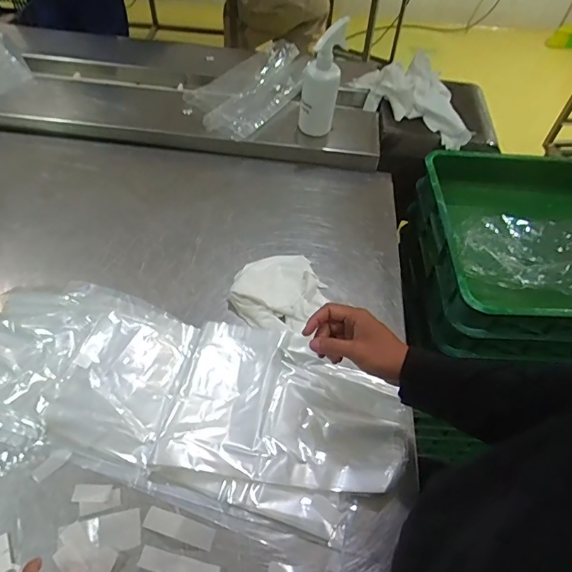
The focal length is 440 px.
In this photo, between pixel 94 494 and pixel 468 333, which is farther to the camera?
pixel 468 333

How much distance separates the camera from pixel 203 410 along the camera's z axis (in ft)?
1.913

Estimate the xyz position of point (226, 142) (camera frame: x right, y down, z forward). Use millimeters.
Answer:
(-127, -305, 934)

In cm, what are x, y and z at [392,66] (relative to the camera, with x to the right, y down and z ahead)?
(23.9, -49.1, 98.2)

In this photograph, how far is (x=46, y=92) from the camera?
3.217 feet

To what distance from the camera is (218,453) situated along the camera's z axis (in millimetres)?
552

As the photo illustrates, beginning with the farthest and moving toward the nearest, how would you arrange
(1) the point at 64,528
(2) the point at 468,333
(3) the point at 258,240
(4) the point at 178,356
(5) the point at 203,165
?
(5) the point at 203,165, (3) the point at 258,240, (2) the point at 468,333, (4) the point at 178,356, (1) the point at 64,528

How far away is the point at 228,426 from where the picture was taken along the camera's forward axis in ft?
1.882

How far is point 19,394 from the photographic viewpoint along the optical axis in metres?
0.582

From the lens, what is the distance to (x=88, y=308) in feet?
2.131

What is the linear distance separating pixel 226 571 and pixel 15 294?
0.506 meters

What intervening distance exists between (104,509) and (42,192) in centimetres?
59.8

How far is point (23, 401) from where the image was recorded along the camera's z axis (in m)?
0.579

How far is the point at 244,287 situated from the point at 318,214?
262 mm

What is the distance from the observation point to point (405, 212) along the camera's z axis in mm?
1103

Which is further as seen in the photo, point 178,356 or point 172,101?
point 172,101

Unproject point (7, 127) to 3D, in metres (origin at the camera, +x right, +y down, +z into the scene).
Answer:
(-0.608, -0.345, 0.957)

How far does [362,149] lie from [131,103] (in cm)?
53.4

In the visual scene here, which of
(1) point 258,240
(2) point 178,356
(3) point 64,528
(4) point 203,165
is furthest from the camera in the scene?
(4) point 203,165

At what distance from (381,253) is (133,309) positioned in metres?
0.442

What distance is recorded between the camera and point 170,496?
1.766ft

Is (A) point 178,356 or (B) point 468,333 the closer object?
(A) point 178,356

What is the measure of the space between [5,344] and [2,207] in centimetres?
32.9
